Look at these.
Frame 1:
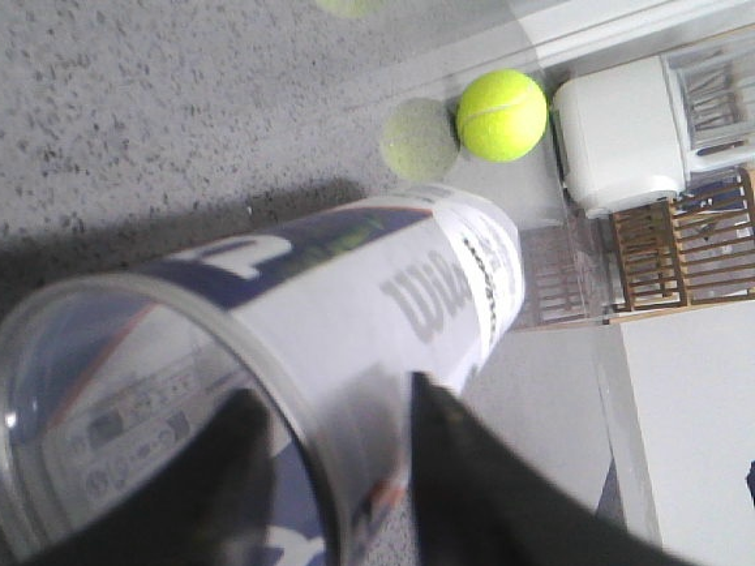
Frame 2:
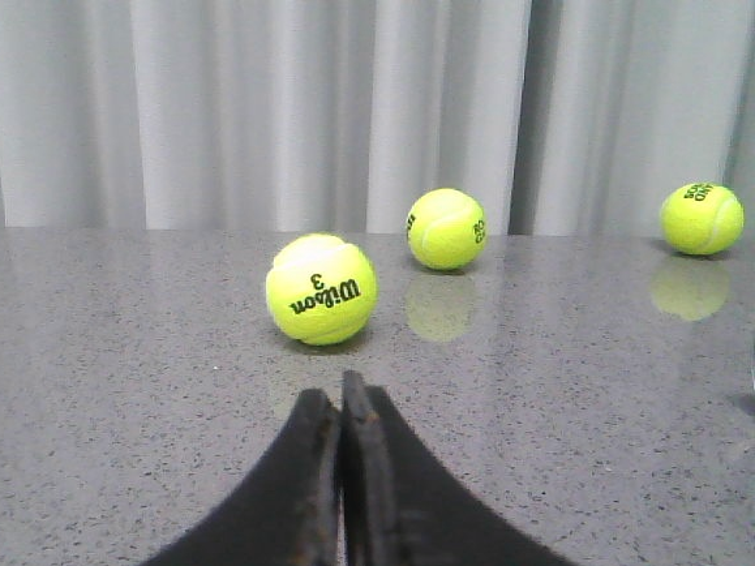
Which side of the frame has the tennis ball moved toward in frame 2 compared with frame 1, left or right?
left
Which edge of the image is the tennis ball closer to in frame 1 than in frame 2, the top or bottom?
top
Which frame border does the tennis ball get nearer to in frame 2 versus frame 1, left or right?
left
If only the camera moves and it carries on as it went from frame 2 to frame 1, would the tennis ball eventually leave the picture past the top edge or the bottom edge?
the top edge
